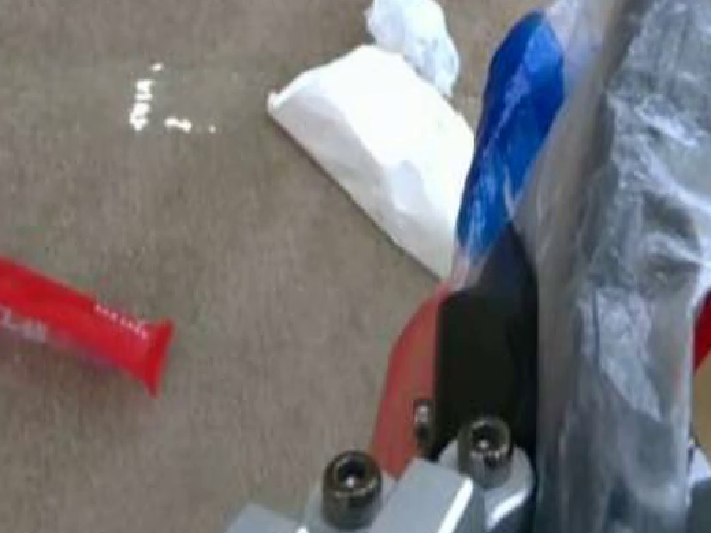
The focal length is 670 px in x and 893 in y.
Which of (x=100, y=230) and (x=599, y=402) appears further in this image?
(x=100, y=230)

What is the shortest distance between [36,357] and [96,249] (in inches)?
2.43

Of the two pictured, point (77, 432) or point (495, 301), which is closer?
point (495, 301)

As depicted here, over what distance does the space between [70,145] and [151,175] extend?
5.0 cm

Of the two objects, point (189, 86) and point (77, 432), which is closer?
point (77, 432)

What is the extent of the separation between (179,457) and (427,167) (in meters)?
0.235

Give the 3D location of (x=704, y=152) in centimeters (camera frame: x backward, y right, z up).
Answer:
(-9.1, 5.1, 1.3)

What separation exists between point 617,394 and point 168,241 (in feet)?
1.374

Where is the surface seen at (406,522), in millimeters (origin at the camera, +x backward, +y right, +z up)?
(-84, 7, -24)

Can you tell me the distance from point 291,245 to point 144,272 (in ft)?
0.329

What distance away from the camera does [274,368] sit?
0.471 m

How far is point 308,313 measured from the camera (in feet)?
1.617

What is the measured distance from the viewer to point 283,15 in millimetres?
567

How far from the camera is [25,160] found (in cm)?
45.9

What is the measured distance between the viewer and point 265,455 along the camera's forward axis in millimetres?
453

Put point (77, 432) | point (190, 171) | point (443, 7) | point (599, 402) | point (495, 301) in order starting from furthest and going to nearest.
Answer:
point (443, 7), point (190, 171), point (77, 432), point (495, 301), point (599, 402)

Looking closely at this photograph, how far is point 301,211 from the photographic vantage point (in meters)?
0.516

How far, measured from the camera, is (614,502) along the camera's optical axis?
0.086 meters

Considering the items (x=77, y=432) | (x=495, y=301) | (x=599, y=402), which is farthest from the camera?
(x=77, y=432)

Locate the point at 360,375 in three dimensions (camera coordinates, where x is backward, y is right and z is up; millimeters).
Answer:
(-493, 5, -59)

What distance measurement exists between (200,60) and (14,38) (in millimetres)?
116

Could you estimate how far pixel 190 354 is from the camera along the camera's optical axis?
0.456 meters

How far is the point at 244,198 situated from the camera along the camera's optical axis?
503mm
